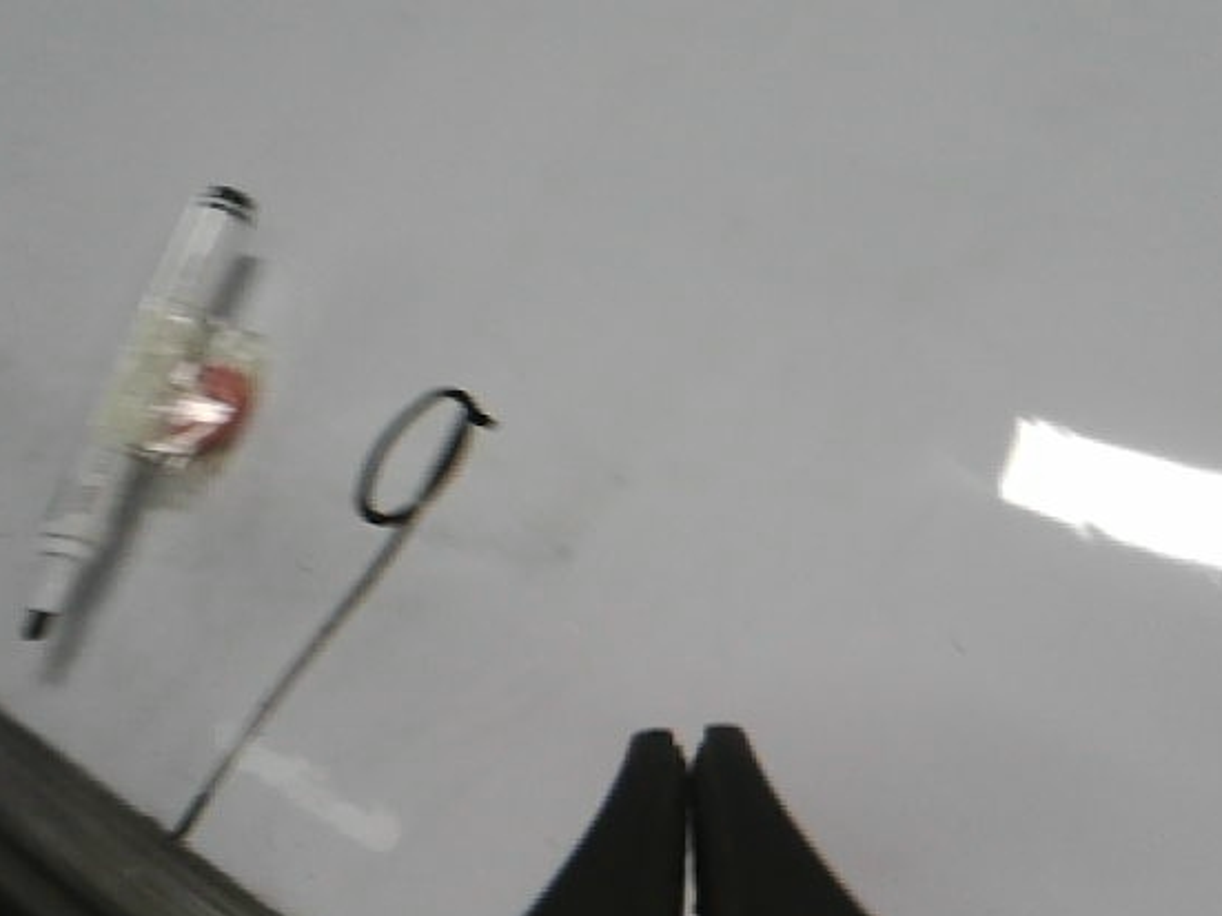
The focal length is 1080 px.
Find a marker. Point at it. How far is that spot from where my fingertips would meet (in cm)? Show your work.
Where the fingertips would meet: at (700, 804), depth ~ 11.7 cm
Marker: at (189, 282), depth ~ 33.9 cm
Forward = object depth - fingertip depth = 33.9 - 11.7 = 22.2 cm
Right of the fingertips ~ -15.7 cm
Down from the fingertips ~ -10.2 cm
Total distance = sqrt(forward**2 + right**2 + down**2) = sqrt(22.2**2 + (-15.7)**2 + (-10.2)**2) = 29.0 cm
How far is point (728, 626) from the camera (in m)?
0.247
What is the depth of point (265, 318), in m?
0.330
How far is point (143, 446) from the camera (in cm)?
31.9
